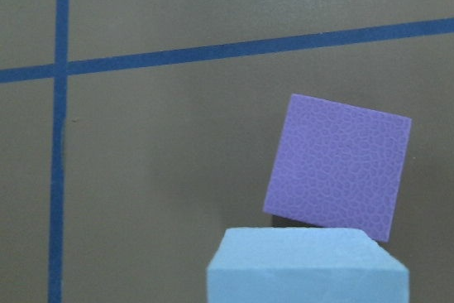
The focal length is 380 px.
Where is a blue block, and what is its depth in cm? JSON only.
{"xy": [307, 274], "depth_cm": 10.8}
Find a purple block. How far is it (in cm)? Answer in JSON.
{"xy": [339, 165], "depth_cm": 18.6}
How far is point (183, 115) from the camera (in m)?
0.262
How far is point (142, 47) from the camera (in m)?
0.273
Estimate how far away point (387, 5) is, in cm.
26.1
